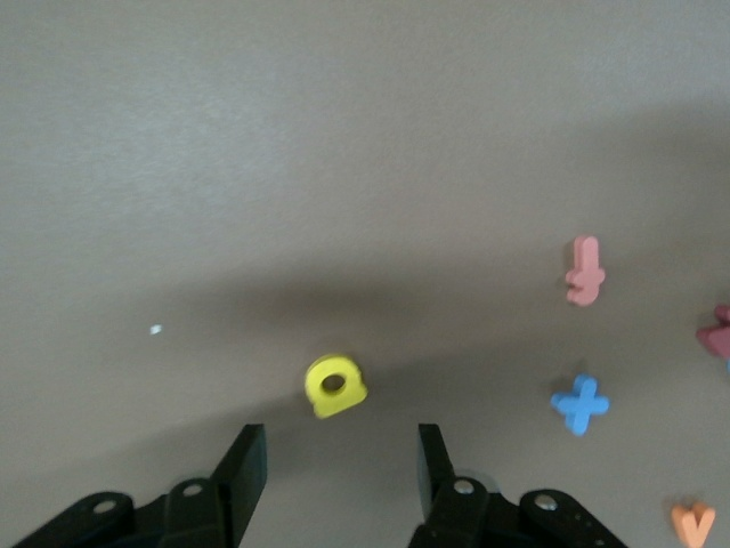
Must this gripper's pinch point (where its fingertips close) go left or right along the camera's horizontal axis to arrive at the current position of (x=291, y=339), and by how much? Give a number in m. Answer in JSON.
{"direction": "left", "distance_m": 0.025}

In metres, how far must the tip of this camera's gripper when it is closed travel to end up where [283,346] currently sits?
0.055

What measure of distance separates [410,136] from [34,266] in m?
0.165

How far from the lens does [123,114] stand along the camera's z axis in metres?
0.175

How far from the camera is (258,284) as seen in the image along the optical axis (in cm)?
19.4

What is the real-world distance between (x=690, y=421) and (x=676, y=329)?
2.27 inches

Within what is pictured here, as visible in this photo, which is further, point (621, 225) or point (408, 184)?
point (621, 225)

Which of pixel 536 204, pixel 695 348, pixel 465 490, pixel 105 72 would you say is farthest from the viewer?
pixel 695 348

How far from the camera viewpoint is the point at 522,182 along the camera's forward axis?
0.214m

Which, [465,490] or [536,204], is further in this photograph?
[536,204]

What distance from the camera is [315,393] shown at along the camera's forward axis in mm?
199

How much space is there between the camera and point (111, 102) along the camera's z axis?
0.569ft

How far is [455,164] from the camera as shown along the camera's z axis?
20.6 centimetres

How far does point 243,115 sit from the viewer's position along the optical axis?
184 millimetres

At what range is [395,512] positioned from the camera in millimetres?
221

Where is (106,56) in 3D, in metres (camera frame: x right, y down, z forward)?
(-0.102, -0.087, 0.171)

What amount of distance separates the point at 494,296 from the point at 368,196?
7.9cm

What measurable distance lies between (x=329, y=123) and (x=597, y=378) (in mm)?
191

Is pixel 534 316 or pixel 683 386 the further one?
pixel 683 386

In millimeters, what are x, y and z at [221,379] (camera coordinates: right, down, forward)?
(-65, 45, 195)

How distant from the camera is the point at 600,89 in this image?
21.8cm

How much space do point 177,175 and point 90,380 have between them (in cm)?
9.3

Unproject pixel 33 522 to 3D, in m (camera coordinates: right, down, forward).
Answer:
(-0.141, 0.103, 0.186)

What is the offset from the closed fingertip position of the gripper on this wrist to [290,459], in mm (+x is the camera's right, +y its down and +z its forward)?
(-26, 22, 42)

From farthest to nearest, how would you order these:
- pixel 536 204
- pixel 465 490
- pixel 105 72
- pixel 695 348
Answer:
pixel 695 348, pixel 536 204, pixel 105 72, pixel 465 490

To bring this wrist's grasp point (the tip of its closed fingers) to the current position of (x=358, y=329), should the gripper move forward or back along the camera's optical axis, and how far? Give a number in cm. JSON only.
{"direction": "forward", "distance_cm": 4.2}

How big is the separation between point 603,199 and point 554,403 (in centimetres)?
10.9
